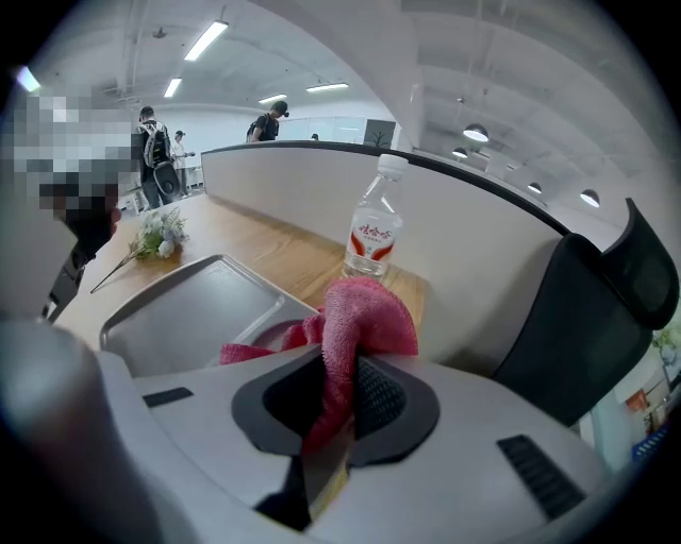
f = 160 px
From where this photo was taken, how far away is point (221,294) in cm?
15.2 cm
Of point (289,203) and point (360,319), which has the smaller depth?
point (360,319)
How distant is point (333,366) from point (360,319) in cm?
3.2 cm
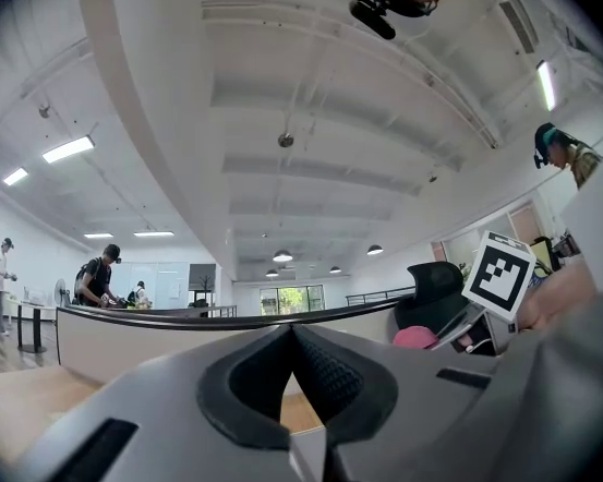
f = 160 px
From where this photo was taken, how far away is point (240,209) in cm?
423.1 cm
Of point (390,280) and point (148,266), which has the smaller depth?
point (148,266)
How distant is point (240,209) from point (337,266) in cm?
440.2 cm
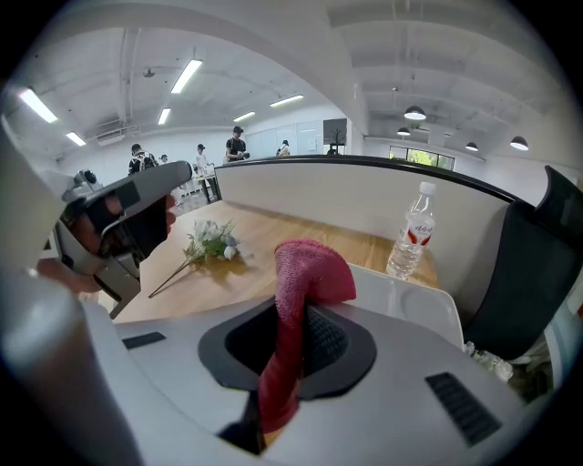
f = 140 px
From where this photo was taken, how far away is point (403,241) in cm?
24.7 cm
Of point (411,267) and point (179,141), which has the smaller depth?
point (411,267)
How distant is point (411,267) from point (325,130) in cm?
513.0 cm
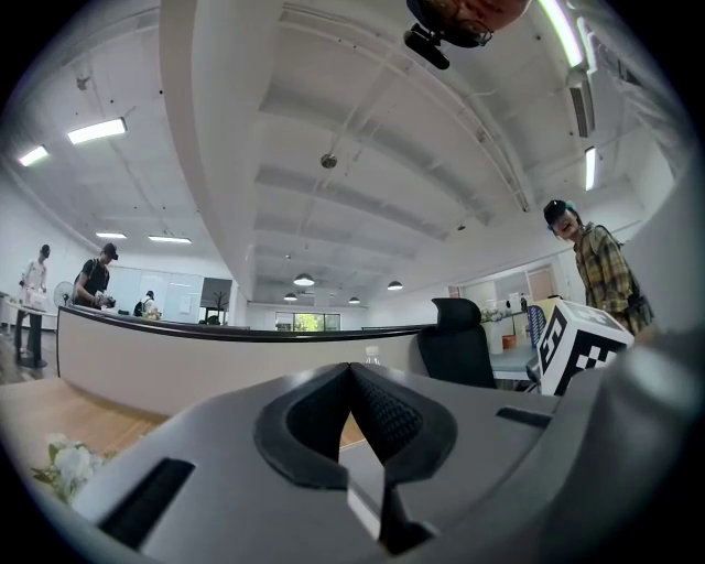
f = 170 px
From where this photo was taken, how far away is point (259,336) in cm?
43.7 cm
Of point (343,243) and point (364,161), which has the smaller depth?
point (364,161)
How distant is point (267,149) from point (357,322) in cm?
580.2 cm
